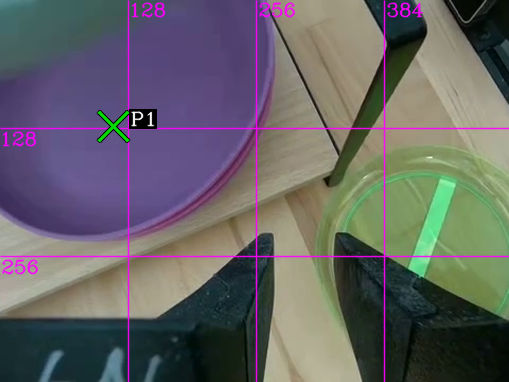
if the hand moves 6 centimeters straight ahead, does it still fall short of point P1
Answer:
yes
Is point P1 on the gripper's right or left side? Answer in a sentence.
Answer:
With the gripper as reference, point P1 sits to the left.
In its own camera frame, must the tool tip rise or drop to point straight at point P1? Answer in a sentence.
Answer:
For the jaws to point directly at point P1, the camera frame direction is up.
